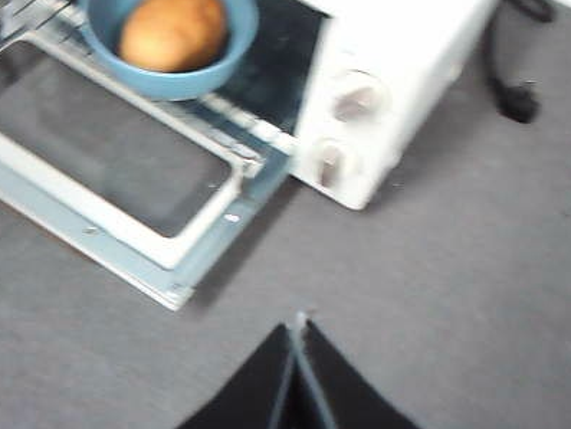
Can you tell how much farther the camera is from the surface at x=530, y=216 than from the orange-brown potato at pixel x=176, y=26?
around 14.2 cm
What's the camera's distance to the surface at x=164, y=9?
around 44.9 cm
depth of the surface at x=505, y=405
around 49.3 cm
